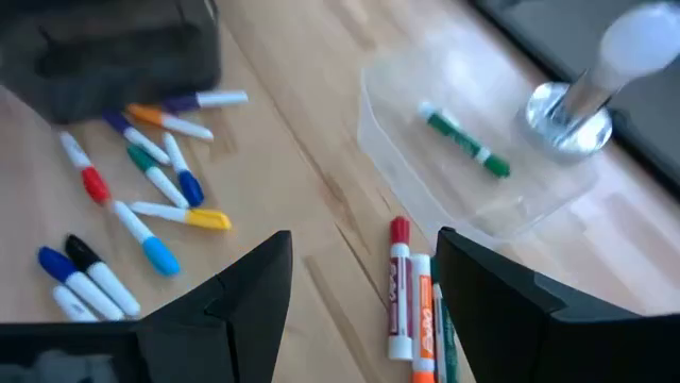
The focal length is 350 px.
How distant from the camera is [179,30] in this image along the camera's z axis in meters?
0.304

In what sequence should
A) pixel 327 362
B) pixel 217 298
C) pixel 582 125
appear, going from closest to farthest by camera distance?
pixel 217 298
pixel 327 362
pixel 582 125

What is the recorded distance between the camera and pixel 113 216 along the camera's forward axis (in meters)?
0.300

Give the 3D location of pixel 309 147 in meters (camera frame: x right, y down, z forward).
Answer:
(-0.030, -0.042, 0.361)

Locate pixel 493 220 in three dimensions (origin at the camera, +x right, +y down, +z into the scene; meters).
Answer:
(0.156, 0.033, 0.347)

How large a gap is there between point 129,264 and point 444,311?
0.267 m

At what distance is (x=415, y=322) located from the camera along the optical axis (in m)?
0.274

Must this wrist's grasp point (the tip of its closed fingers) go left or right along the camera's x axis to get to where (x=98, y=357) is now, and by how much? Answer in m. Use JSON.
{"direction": "left", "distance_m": 0.035}

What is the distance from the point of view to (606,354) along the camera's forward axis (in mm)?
48

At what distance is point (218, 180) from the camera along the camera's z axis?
33.0 centimetres

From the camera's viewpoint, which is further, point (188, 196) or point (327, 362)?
point (188, 196)

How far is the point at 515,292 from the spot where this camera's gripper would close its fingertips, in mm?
48

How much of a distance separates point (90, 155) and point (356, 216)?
259 millimetres

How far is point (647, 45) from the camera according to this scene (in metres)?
0.295

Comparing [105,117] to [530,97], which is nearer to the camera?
[105,117]

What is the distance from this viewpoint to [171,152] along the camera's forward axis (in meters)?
0.331

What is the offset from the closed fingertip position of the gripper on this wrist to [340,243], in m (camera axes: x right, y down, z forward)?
(-0.009, 0.031, 0.206)

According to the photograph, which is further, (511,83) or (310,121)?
(511,83)

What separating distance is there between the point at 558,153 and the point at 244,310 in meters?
0.426

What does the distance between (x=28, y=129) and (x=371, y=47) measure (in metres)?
0.385

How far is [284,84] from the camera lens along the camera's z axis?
1.309ft

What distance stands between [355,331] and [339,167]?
0.513 feet

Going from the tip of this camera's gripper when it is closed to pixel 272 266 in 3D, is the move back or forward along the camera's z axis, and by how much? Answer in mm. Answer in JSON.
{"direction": "back", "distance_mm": 30}

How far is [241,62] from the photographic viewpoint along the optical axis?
1.341 feet

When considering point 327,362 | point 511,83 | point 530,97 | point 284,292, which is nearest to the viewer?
point 284,292

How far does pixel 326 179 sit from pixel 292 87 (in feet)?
0.413

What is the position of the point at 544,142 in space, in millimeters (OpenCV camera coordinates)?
(235, -52, 392)
